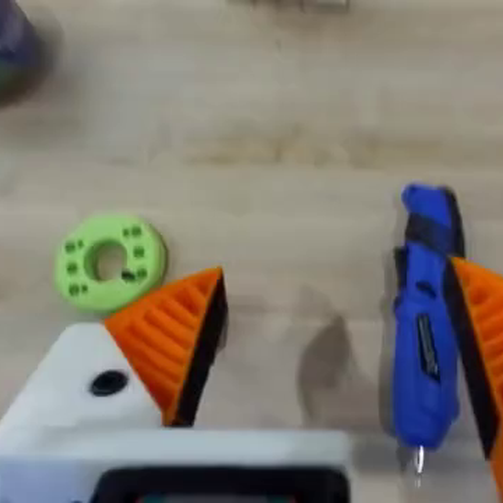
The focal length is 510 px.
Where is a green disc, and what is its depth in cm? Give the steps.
Location: (95, 294)
Opposite edges: (56, 264), (165, 264)
Apparent size = 165 − 56 = 109 px
Physical size ≈ 9.2 cm
Depth = focal length × physical size ÷ apparent size = 510 × 9.2 ÷ 109 = 43.0 cm
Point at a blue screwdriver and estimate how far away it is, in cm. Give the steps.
Location: (424, 379)
Opposite edges: (421, 474), (432, 188)
Apparent size = √((432 − 421)² + (474 − 188)²) = 286 px
Physical size ≈ 22.0 cm
Depth = focal length × physical size ÷ apparent size = 510 × 22.0 ÷ 286 = 39.2 cm
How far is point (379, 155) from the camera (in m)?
0.463
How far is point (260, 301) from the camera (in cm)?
42.9
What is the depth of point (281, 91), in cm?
49.1
